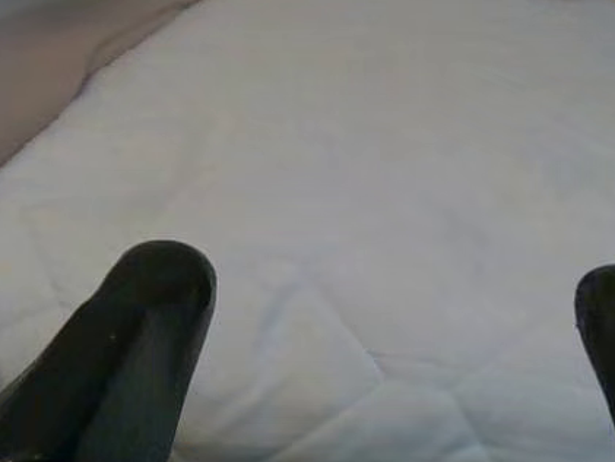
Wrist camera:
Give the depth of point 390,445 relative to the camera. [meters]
It's about 0.302 m away.

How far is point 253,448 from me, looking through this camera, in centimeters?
Roughly 30.5 cm from the viewpoint.

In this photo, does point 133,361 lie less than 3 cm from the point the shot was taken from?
No.

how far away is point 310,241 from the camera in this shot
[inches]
I'd estimate 15.5 in.

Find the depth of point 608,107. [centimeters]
It's about 66.3 cm away.

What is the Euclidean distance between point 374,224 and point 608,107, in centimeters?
It comes to 40.9 cm.

